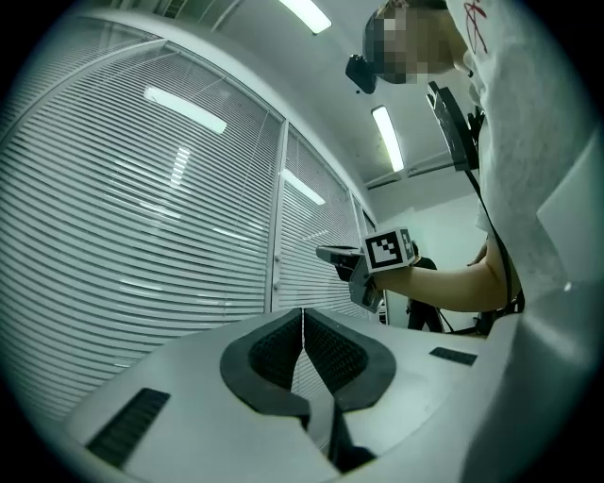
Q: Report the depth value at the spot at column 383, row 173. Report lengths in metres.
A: It's roughly 2.792 metres from the lens.
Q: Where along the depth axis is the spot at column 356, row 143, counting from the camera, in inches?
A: About 89.4 inches from the camera.
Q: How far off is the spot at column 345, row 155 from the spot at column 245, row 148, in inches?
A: 91.7 inches or so.
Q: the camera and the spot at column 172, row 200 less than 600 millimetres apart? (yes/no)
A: Yes.
